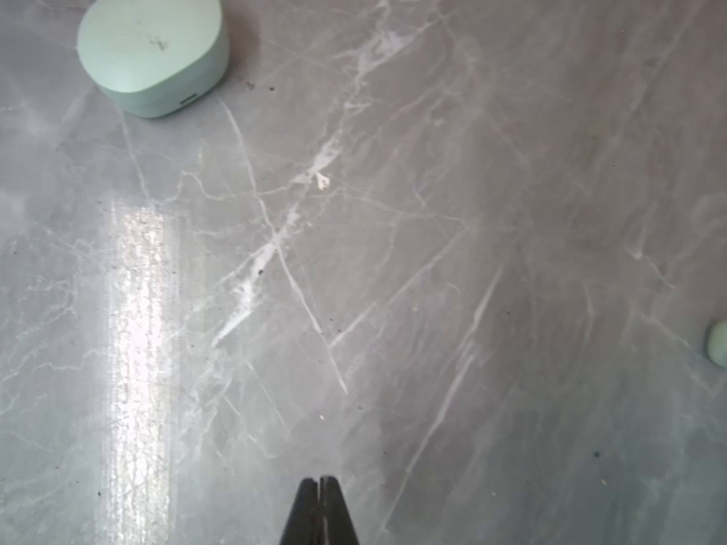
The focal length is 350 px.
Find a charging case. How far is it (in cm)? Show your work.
Position in the image: (152, 47)
Edge pixels: (80, 58), (228, 58)
Apparent size = 228 − 80 = 148 px
True size ≈ 5.7 cm
Depth = focal length × true size / apparent size = 350 × 5.7 / 148 = 13.5 cm
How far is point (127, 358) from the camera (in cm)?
15.4
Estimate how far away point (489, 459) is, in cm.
15.7
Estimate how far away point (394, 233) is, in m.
0.160
